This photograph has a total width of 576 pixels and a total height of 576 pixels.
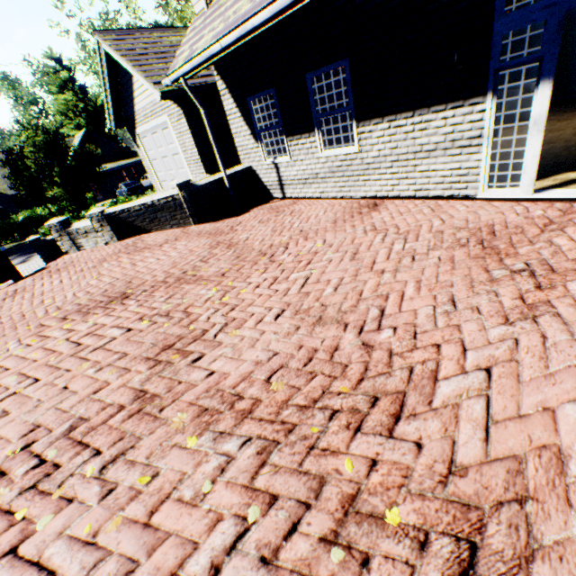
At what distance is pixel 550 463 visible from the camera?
1.63 meters

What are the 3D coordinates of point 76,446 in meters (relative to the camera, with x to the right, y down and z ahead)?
(-1.74, 1.30, 2.37)

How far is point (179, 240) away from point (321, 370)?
209 inches

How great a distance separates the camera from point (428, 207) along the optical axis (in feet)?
17.4

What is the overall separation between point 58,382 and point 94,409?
82 cm

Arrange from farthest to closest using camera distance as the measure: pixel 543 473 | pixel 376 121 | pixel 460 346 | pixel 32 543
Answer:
pixel 376 121 > pixel 460 346 > pixel 32 543 > pixel 543 473

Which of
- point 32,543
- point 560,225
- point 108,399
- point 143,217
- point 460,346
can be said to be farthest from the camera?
point 143,217

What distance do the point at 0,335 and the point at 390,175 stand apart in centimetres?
729

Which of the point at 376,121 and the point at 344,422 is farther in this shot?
the point at 376,121

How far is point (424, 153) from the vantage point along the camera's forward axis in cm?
520

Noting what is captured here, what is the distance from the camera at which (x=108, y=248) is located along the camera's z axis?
7352 mm

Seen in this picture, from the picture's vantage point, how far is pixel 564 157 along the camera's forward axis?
5508 millimetres

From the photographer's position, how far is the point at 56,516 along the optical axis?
1.92 metres

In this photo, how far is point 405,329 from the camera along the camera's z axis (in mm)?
2766

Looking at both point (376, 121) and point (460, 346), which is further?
point (376, 121)

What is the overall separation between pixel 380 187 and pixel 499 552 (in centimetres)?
592

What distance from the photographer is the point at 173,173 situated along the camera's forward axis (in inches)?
480

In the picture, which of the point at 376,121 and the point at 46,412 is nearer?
the point at 46,412

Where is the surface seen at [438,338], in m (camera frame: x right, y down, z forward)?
(1.35, 0.45, 2.58)

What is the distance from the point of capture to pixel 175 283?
4750mm

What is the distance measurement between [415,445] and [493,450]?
17.3 inches

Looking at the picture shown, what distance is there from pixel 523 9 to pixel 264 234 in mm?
4816

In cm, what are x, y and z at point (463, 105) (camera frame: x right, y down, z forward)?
(273, -283, 448)
